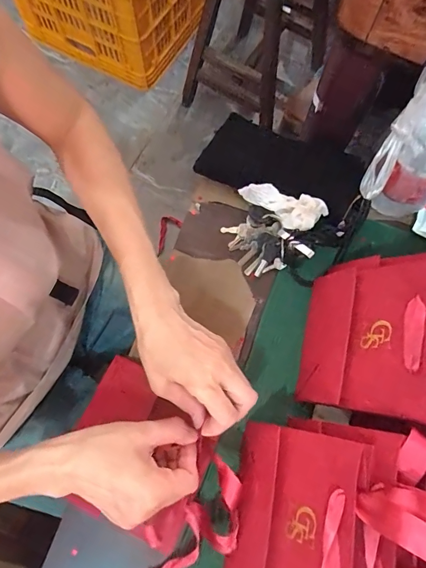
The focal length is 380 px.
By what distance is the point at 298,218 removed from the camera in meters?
0.438

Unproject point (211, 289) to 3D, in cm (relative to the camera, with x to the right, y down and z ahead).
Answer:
(-0.2, 0.7, 44.8)

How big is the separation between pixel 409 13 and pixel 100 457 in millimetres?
454

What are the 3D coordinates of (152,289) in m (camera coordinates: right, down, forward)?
(-0.056, 0.005, 0.350)

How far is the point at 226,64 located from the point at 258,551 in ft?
3.257

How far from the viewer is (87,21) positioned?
99.9 centimetres

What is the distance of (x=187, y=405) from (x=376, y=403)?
0.168 m

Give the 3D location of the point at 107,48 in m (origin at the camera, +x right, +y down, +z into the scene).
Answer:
(-0.295, -0.657, 1.049)

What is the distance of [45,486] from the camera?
1.016ft

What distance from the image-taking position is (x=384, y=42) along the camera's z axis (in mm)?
354

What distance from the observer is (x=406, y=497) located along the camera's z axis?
0.249 m

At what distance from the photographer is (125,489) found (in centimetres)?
29.5

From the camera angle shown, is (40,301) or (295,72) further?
(295,72)

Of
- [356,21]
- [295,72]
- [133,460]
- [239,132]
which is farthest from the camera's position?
[295,72]

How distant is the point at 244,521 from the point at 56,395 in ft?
0.881

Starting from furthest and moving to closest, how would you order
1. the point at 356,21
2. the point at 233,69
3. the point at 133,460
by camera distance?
the point at 233,69, the point at 356,21, the point at 133,460

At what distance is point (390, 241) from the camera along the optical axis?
0.462 m

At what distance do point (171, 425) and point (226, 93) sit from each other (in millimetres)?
909

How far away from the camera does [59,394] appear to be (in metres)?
0.473

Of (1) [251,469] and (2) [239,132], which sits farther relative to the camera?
(2) [239,132]

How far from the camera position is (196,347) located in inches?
13.18

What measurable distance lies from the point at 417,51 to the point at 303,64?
94.4 cm

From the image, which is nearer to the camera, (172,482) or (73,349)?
(172,482)
